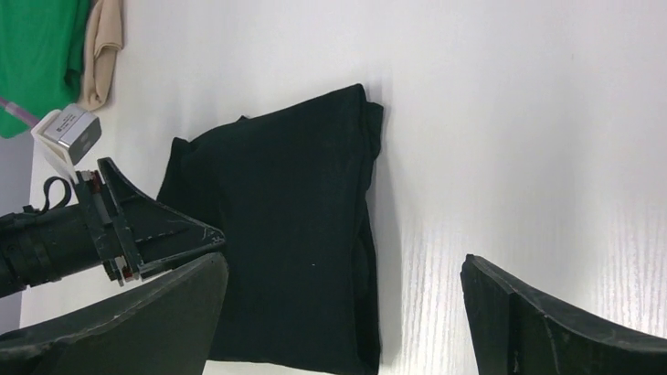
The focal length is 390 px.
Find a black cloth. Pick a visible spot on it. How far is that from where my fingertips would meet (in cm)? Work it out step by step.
Where the fingertips would meet: at (338, 264), depth ≈ 14.9 cm
Black cloth: at (268, 177), depth ≈ 36.6 cm
Forward = object depth - fingertip depth = 36.6 - 14.9 = 21.7 cm
Right of the fingertips ≈ -7.4 cm
Down from the fingertips ≈ -5.5 cm
Straight-line distance = √(forward² + right² + down²) = √(21.7² + (-7.4)² + (-5.5)²) = 23.6 cm
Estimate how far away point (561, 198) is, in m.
0.25
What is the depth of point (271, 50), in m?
0.39
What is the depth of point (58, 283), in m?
0.58
